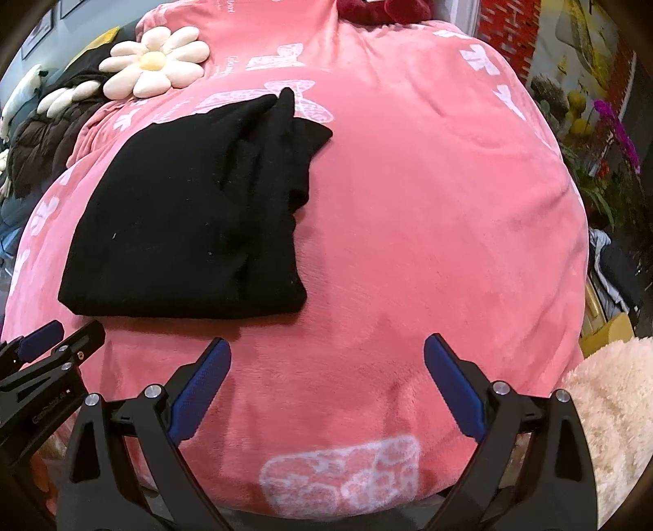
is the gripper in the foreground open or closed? Open
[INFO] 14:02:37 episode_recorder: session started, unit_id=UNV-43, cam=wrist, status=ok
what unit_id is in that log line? The unit_id is UNV-43.
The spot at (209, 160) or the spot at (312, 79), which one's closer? spot at (209, 160)
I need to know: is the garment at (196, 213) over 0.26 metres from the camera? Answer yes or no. no
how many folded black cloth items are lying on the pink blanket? There is one folded black cloth item on the pink blanket.
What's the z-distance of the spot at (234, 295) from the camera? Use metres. 0.135
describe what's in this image A wide-angle wrist-camera view of a folded black cloth item on a pink blanket with white butterfly prints, with dark gripper jaws at the bottom and a flower-shaped plush near the top.
